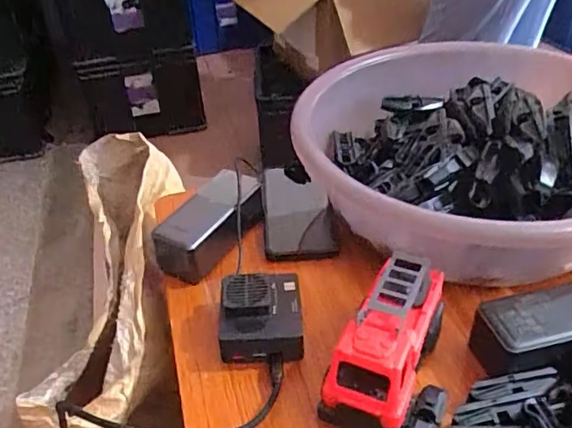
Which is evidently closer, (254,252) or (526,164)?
(526,164)

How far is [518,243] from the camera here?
0.435 m

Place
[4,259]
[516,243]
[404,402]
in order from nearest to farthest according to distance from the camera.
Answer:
[404,402] → [516,243] → [4,259]

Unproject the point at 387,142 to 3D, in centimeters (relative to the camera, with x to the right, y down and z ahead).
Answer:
(11.7, -8.2, 64.4)

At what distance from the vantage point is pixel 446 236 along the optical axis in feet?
1.440

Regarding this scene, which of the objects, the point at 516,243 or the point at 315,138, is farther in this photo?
the point at 315,138

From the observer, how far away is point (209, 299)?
1.806 feet

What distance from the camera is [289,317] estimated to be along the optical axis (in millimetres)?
475

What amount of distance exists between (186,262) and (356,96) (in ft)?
0.914

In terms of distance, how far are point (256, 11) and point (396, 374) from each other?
5.643 ft

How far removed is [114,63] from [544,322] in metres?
2.071

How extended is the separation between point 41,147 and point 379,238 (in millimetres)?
2001

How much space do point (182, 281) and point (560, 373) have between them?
1.141 ft

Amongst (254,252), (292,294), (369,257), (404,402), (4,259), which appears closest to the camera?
(404,402)

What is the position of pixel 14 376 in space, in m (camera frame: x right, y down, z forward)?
(-0.669, 0.400, 1.337)

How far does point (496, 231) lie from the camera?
1.414 ft

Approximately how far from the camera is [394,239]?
50.6cm

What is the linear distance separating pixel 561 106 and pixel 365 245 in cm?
26.0

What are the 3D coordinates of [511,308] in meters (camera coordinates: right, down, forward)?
(0.180, 0.075, 0.445)

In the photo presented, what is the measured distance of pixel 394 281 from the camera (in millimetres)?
428

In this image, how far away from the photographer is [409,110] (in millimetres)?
660

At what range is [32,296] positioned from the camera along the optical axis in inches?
61.96

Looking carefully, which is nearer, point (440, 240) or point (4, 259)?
point (440, 240)
